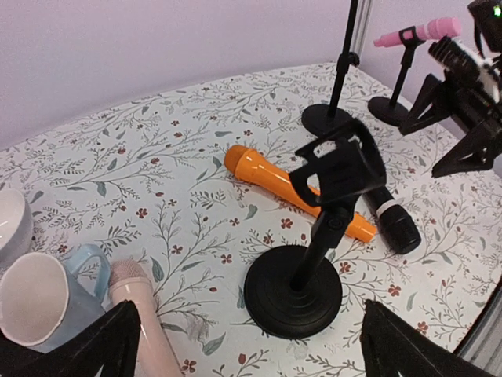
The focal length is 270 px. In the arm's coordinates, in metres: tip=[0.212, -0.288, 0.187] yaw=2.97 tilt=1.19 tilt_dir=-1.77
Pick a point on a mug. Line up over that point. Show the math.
Mug: pixel (45, 308)
Going straight down, the gripper lands at: (235, 360)
Error right in the image ~ -0.183 m
Error up in the image ~ 0.013 m
Image right, in the arm's axes = (cos(yaw), sin(yaw)) = (cos(2.97), sin(2.97)) = (-0.985, 0.171)
Image up, in the arm's axes = (-sin(yaw), cos(yaw)) = (-0.171, -0.985)
Move = error right * image right + error up * image up = -0.183 * (-0.985, 0.171) + 0.013 * (-0.171, -0.985) = (0.178, -0.044) m
Target = tip + move = (0.212, -0.288) + (0.178, -0.044) = (0.390, -0.332) m
Length of the move = sqrt(0.178**2 + (-0.044)**2) = 0.183 m
Lined up before moving (within 0.02 m)? 0.183 >= 0.02, so no
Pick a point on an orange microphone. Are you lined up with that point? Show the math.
Orange microphone: pixel (246, 164)
Going straight down, the gripper lands at: (235, 360)
Error right in the image ~ 0.007 m
Error up in the image ~ 0.238 m
Image right, in the arm's axes = (cos(yaw), sin(yaw)) = (cos(2.97), sin(2.97)) = (-0.985, 0.171)
Image up, in the arm's axes = (-sin(yaw), cos(yaw)) = (-0.171, -0.985)
Move = error right * image right + error up * image up = 0.007 * (-0.985, 0.171) + 0.238 * (-0.171, -0.985) = (-0.048, -0.233) m
Target = tip + move = (0.212, -0.288) + (-0.048, -0.233) = (0.164, -0.521) m
Length of the move = sqrt((-0.048)**2 + (-0.233)**2) = 0.238 m
Lined up (within 0.02 m)? 0.238 >= 0.02, so no
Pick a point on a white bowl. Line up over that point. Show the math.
White bowl: pixel (14, 200)
Going straight down, the gripper lands at: (235, 360)
Error right in the image ~ -0.325 m
Error up in the image ~ 0.146 m
Image right, in the arm's axes = (cos(yaw), sin(yaw)) = (cos(2.97), sin(2.97)) = (-0.985, 0.171)
Image up, in the arm's axes = (-sin(yaw), cos(yaw)) = (-0.171, -0.985)
Move = error right * image right + error up * image up = -0.325 * (-0.985, 0.171) + 0.146 * (-0.171, -0.985) = (0.295, -0.199) m
Target = tip + move = (0.212, -0.288) + (0.295, -0.199) = (0.507, -0.487) m
Length of the move = sqrt(0.295**2 + (-0.199)**2) = 0.356 m
Lined up before moving (within 0.02 m)? 0.356 >= 0.02, so no
